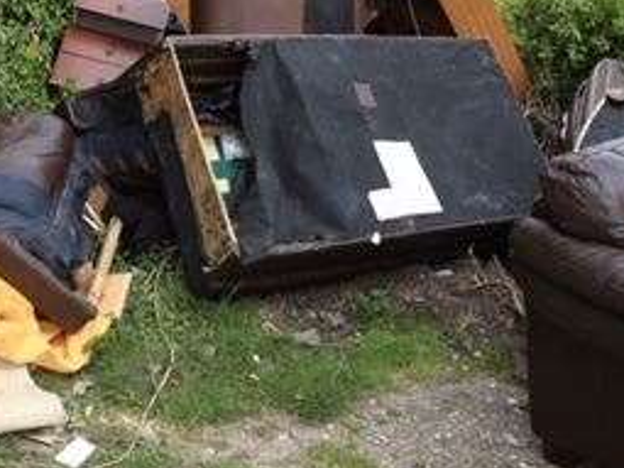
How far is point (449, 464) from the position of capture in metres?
3.61

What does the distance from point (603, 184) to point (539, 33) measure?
3.22 meters

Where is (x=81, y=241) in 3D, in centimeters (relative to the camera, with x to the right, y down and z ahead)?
(-87, 3, 404)

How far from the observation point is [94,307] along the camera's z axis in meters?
3.76

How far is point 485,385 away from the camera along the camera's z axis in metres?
4.12

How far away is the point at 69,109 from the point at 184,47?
2.11 ft

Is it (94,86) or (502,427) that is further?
(94,86)

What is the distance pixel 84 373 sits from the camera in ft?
12.5

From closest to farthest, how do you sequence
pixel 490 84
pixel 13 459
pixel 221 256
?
1. pixel 13 459
2. pixel 221 256
3. pixel 490 84

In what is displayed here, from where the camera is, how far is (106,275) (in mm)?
4201

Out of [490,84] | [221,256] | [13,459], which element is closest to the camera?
[13,459]

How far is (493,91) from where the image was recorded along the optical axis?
4.94 meters

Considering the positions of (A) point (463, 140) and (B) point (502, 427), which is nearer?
(B) point (502, 427)

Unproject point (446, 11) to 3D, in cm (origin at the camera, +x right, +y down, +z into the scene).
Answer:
(68, -115, 568)

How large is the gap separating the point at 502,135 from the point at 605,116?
2.67ft

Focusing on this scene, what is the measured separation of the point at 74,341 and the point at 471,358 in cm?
153

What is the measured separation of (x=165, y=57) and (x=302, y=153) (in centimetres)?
68

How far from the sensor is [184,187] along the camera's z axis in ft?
13.9

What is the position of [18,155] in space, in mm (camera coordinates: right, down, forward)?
(-1093, -291, 3955)

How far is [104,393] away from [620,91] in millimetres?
3067

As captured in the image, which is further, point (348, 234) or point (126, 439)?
point (348, 234)

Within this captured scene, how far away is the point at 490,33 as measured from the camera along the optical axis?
590 centimetres

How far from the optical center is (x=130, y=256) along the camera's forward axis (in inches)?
180
